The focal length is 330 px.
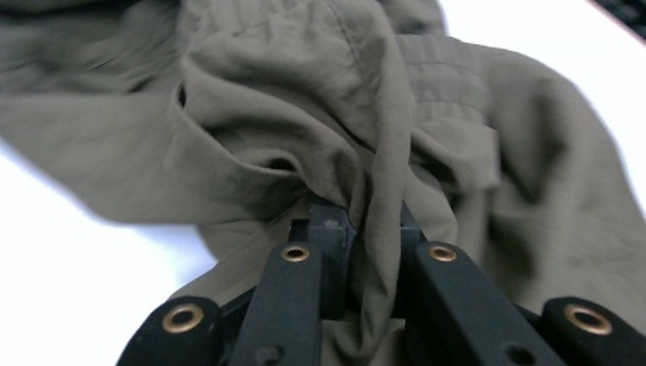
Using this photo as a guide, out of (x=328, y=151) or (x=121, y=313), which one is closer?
(x=328, y=151)

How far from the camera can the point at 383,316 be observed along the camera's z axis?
0.08 meters

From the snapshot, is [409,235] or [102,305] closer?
[409,235]

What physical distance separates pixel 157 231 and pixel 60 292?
0.144 feet

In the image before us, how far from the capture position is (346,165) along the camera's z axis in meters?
0.09

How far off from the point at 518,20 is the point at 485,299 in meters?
0.32

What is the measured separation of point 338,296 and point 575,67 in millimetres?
320

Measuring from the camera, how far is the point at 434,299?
0.201 ft

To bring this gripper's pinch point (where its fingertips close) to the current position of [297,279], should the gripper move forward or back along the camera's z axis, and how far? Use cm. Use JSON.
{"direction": "back", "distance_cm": 4.8}

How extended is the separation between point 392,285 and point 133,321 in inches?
4.82

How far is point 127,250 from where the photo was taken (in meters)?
0.15

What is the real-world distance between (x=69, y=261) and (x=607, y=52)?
0.43 m

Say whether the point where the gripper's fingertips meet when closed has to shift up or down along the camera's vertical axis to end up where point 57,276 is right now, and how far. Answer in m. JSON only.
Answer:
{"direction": "down", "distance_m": 0.034}

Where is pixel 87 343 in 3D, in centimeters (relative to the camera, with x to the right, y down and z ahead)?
(-9.5, 6.6, 13.4)

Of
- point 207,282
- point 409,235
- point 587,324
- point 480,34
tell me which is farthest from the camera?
point 480,34

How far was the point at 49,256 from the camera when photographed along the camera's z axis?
144 millimetres

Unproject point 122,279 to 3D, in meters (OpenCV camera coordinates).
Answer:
(-0.089, 0.043, 0.146)

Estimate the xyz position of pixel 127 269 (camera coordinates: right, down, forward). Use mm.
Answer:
(-88, 39, 148)

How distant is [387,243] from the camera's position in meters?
0.08

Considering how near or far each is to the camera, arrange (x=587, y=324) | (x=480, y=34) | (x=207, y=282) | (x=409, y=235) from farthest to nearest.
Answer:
(x=480, y=34) > (x=207, y=282) > (x=409, y=235) > (x=587, y=324)

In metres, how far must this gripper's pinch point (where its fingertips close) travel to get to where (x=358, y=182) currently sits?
0.02

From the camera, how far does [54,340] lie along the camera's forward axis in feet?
0.43

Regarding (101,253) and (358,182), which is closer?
(358,182)

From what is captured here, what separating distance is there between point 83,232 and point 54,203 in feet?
0.06

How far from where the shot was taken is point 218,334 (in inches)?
2.22

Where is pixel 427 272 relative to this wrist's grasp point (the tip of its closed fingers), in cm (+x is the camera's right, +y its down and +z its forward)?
(1.2, 1.2, -4.6)

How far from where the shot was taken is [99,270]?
0.15 m
